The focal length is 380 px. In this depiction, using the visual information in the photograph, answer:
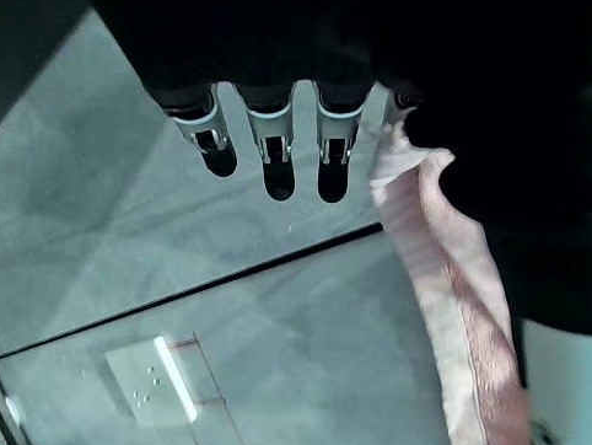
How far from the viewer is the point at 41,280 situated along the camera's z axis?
1.399ft

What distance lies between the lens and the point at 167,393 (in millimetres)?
356

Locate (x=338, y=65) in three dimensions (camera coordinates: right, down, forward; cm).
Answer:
(0.8, -2.9, 7.3)

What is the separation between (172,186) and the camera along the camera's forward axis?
1.018 feet

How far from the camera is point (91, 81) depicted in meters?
0.330

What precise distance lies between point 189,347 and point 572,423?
1.005 feet

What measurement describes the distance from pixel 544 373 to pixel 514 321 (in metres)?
0.011

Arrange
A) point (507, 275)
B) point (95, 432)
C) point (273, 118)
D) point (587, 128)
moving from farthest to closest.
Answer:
point (95, 432)
point (273, 118)
point (507, 275)
point (587, 128)

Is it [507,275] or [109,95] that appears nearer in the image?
[507,275]

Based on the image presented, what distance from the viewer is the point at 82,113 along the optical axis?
1.127ft

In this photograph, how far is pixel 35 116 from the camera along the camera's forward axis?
0.375 meters

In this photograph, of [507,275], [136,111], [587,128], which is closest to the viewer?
[587,128]

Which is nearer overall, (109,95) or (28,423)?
(109,95)

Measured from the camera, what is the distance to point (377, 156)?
196 millimetres

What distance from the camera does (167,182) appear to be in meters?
0.312

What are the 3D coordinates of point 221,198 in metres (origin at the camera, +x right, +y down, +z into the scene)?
(-0.054, -0.017, 0.288)

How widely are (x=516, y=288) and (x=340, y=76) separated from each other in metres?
0.052

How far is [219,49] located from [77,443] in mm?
535

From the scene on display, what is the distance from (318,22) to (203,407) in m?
0.345

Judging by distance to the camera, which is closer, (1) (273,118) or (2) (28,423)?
(1) (273,118)

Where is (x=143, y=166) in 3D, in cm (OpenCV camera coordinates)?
(-12.2, -4.4, 32.2)

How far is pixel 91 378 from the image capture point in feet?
1.356

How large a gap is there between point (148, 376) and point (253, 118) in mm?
309
